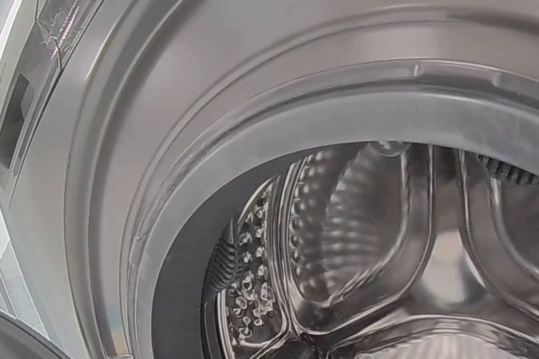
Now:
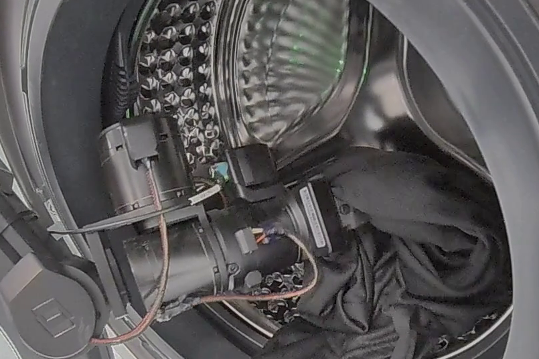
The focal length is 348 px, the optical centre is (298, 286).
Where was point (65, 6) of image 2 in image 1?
[229, 189]
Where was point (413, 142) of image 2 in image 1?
[488, 302]
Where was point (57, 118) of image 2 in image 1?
[167, 300]
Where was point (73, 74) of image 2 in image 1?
[194, 255]
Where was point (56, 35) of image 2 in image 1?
[202, 216]
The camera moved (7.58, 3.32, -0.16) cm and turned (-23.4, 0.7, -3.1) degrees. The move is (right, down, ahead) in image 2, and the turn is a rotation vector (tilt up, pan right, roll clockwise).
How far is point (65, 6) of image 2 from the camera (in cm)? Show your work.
In image 1: (229, 189)
Lens distortion: too large to triangulate
Depth ≈ 10.6 cm
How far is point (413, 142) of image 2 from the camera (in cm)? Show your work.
In image 1: (488, 302)
Lens distortion: too large to triangulate
Depth ≈ 33.6 cm
